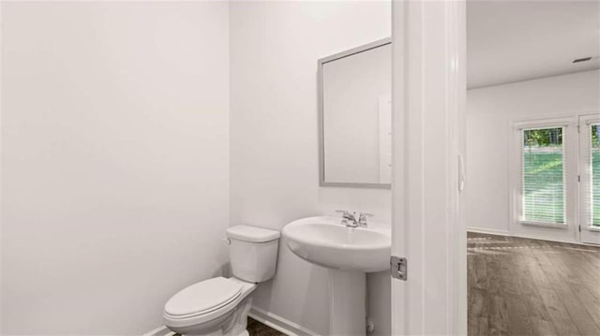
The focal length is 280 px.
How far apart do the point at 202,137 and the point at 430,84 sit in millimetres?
1817

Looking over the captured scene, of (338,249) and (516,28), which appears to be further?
(516,28)

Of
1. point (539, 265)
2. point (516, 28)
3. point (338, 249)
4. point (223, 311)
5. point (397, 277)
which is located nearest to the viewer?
point (397, 277)

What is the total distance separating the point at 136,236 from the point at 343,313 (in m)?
1.32

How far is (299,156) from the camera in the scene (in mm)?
1870

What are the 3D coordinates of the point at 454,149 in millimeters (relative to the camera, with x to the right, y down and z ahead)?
(368, -45, 668)

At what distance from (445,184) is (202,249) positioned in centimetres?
192

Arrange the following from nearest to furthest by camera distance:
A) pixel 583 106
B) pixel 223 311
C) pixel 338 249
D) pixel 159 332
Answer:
pixel 338 249 → pixel 223 311 → pixel 159 332 → pixel 583 106

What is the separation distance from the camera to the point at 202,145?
6.91 ft

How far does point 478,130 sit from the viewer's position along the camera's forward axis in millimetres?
4727

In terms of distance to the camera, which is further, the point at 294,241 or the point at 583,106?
the point at 583,106

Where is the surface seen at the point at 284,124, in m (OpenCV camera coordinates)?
(-0.11, -0.30, 1.94)

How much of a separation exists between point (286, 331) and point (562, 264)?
11.3ft

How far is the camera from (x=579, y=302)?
95.9 inches

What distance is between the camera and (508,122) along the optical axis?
446cm

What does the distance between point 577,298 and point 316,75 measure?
10.0 feet

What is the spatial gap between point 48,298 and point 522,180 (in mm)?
5635

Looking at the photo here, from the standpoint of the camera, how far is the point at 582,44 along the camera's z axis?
306 cm

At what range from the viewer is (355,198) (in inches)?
64.4

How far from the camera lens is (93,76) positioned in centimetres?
157

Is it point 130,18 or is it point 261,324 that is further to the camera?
point 261,324

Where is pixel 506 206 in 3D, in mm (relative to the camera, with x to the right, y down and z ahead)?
(3323, 618, 4500)

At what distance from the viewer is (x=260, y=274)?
188 centimetres
